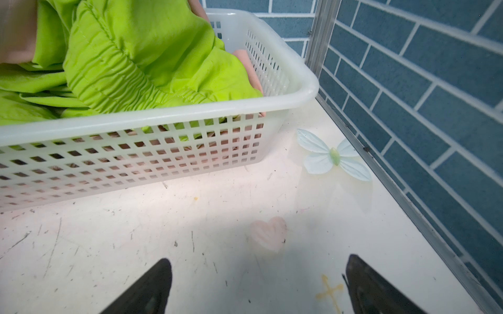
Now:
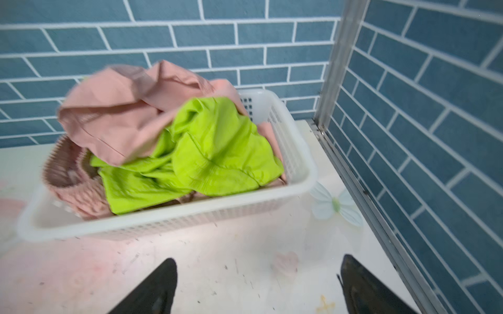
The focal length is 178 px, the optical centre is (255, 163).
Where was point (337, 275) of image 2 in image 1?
[343, 244]
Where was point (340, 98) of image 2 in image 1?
[335, 37]
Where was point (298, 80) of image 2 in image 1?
[283, 12]
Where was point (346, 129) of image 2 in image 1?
[342, 76]
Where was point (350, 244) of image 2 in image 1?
[357, 204]
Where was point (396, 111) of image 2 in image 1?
[417, 22]
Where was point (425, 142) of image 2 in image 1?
[463, 54]
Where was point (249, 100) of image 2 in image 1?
[218, 24]
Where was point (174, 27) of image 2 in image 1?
out of view
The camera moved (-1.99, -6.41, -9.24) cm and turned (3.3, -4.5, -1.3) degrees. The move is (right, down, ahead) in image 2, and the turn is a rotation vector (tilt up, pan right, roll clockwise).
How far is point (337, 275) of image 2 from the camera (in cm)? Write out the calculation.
Match in image 1: (343, 244)
Lens distortion: small, but non-square pixels can throw off triangulation
Estimated depth ~ 25.5 cm
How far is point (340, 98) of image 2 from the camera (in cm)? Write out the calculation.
Match in image 1: (335, 37)
Lens distortion: small, but non-square pixels can throw off triangulation
Estimated depth ~ 46.4 cm
